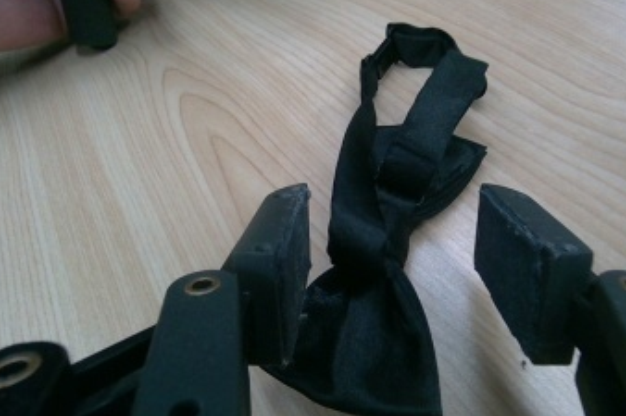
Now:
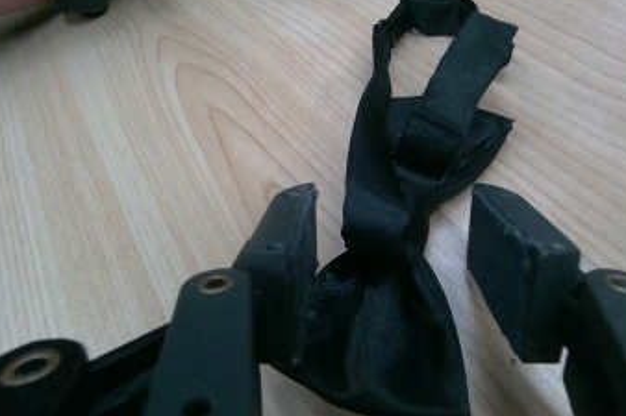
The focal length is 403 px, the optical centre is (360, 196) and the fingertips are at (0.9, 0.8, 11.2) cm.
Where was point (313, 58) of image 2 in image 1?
[307, 88]
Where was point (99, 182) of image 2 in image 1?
[107, 203]
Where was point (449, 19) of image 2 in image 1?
[431, 52]
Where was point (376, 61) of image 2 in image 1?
[362, 93]
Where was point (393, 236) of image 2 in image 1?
[373, 253]
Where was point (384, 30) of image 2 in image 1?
[371, 64]
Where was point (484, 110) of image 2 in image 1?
[460, 137]
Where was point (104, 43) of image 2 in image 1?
[113, 74]
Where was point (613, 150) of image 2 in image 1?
[578, 173]
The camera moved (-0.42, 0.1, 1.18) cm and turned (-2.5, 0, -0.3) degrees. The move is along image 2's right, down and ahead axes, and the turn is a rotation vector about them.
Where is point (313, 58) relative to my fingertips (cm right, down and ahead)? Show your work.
Same point in image 1: (307, 88)
Lens distortion: small
With the camera's turn undone = (307, 88) rotated by (2.5, 0, 0.3) degrees = (307, 69)
Disparity in y = 69 − 58 = 11 px
Pixels from centre = 69 − 196 = -127 px
Depth = (focal length × move down − pixels from centre × move ahead) / disparity = (403 × 0.1 − (-127) × 1.18) / 11 = (40.3 − (-149.86)) / 11 = 190.16 / 11 = 17.3 cm
Right of the camera = (x − centre x) × depth / focal length = (313 − 360) × 17.3 / 403 = -2.0 cm
Down from the camera = (y − centre y) × depth / focal length = (58 − 196) × 17.3 / 403 = -5.9 cm
Offset = (right, down, depth) − fingertips = (-2.0, -5.9, 17.3) − (0.9, 0.8, 11.2) = (-2.9, -6.7, 6.1) cm
Between the fingers? no
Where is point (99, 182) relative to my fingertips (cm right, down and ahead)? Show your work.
Same point in image 1: (107, 203)
Lens distortion: small
With the camera's turn undone = (107, 203) rotated by (2.5, 0, 0.3) degrees = (107, 184)
Disparity in x = 107 − 99 = 8 px, too small to triangulate
Depth ≈ 15.0 cm
Right of the camera = (x − centre x) × depth / focal length = (99 − 360) × 15.0 / 403 = -9.7 cm
Down from the camera = (y − centre y) × depth / focal length = (182 − 196) × 15.0 / 403 = -0.5 cm
Offset = (right, down, depth) − fingertips = (-9.7, -0.5, 15.0) − (0.9, 0.8, 11.2) = (-10.6, -1.3, 3.8) cm
Between the fingers? no
